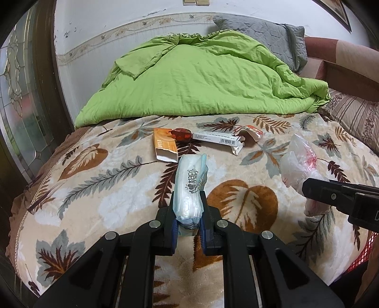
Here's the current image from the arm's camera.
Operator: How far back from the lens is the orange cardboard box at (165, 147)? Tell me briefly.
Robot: The orange cardboard box at (165, 147) sits about 29.1 centimetres away.
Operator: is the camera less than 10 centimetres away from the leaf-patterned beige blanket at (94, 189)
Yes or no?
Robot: no
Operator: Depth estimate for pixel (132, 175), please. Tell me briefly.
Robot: 27.2 centimetres, roughly.
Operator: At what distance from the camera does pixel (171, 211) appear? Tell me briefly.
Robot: About 9.0 centimetres from the camera.
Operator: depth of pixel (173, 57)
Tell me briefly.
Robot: The depth is 54.2 centimetres.
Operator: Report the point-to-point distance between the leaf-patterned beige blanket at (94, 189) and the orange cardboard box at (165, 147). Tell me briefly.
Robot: It comes to 17.2 centimetres.
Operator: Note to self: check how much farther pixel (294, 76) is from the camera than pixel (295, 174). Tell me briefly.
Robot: I'd say 39.0 centimetres.
